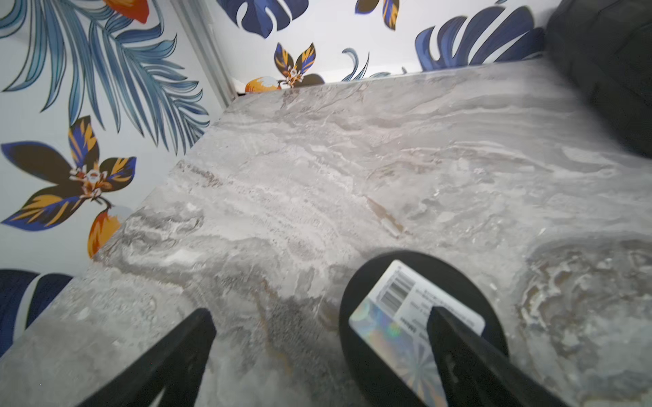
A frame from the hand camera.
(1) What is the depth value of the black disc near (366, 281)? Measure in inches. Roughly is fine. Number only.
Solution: 6
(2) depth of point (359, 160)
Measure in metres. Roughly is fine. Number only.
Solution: 0.26
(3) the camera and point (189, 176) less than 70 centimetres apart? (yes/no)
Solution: yes
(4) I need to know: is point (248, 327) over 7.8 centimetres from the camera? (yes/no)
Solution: yes
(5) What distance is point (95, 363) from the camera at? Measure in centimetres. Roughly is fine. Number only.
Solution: 16
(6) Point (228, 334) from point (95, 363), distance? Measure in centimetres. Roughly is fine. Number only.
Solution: 10
